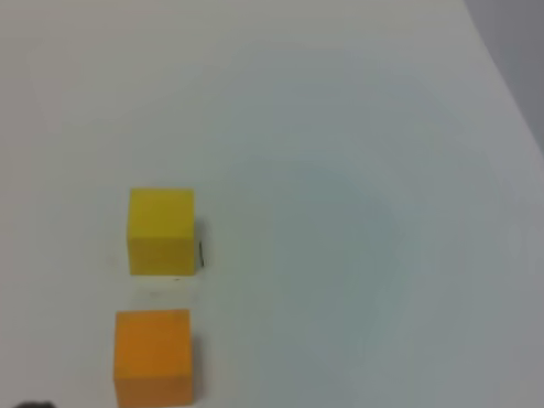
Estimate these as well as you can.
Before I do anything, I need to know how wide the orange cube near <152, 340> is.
4.0 cm, roughly.

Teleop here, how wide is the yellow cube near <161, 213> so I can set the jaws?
3.9 cm

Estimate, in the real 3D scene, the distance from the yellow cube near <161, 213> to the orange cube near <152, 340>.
The distance is about 9.1 cm.

